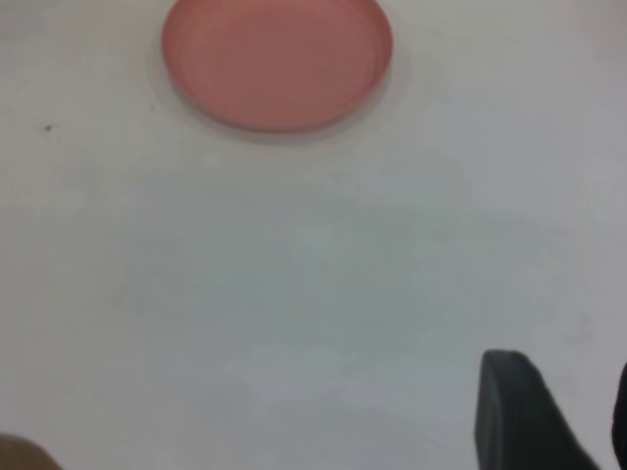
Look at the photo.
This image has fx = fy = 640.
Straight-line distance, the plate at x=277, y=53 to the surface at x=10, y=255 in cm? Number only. 28.1
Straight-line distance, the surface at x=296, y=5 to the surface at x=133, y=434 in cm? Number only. 40.9
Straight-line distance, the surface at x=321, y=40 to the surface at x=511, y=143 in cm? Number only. 19.4
